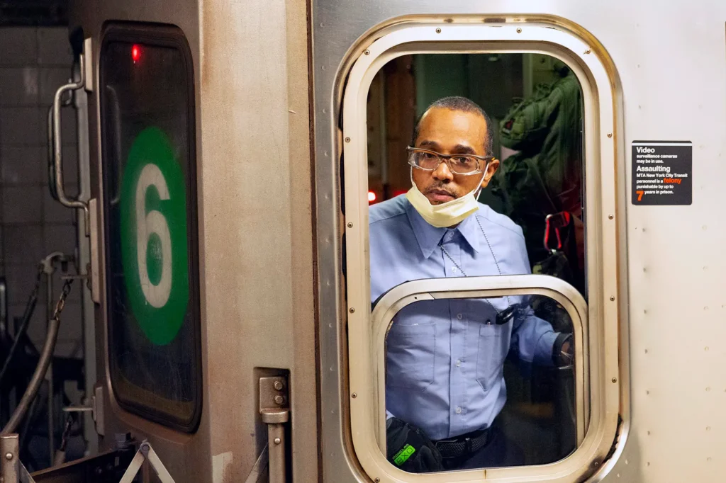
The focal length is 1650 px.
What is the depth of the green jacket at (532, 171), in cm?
303.0
